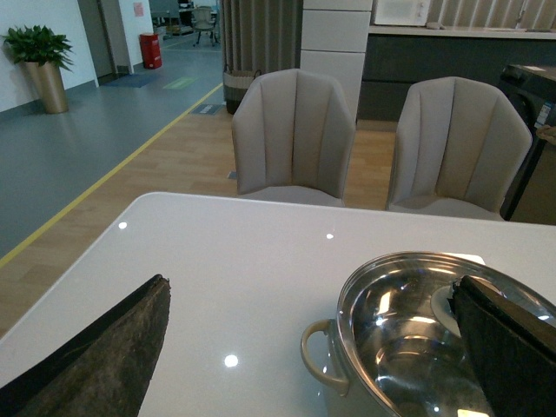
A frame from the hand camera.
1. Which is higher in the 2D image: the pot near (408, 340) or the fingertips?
The fingertips are higher in the 2D image.
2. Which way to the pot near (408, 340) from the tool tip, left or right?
Right.
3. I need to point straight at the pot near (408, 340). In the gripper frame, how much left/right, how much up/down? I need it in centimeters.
It's 15.9 cm right and 29.1 cm down in the gripper's frame.
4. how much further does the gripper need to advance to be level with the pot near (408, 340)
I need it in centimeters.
22.4 cm in the pointing direction.
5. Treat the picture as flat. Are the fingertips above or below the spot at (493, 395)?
The fingertips appear above the spot at (493, 395) in the picture.
